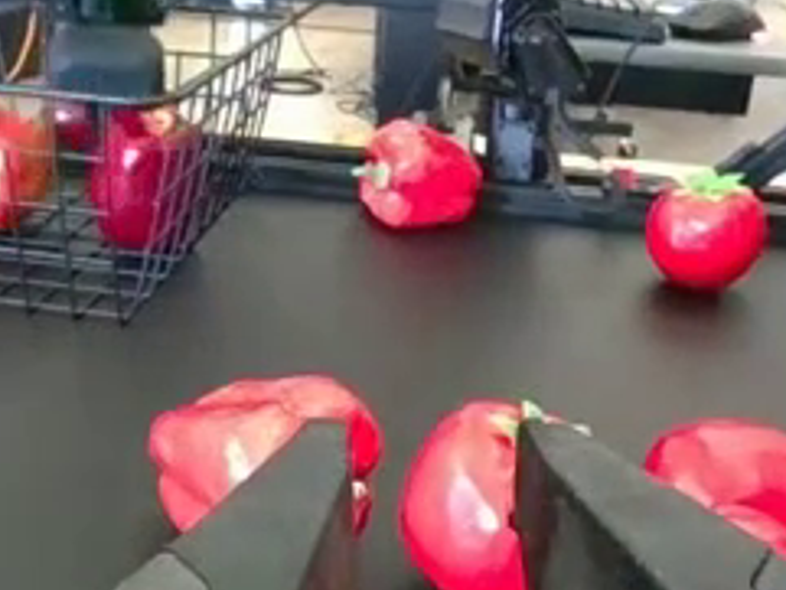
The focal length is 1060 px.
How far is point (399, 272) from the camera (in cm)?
63.0
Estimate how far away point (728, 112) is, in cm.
102.4
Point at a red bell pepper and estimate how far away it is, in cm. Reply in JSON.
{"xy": [422, 174], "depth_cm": 68.8}
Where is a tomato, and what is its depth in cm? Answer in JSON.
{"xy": [706, 223], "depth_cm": 60.5}
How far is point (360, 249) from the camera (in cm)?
66.1
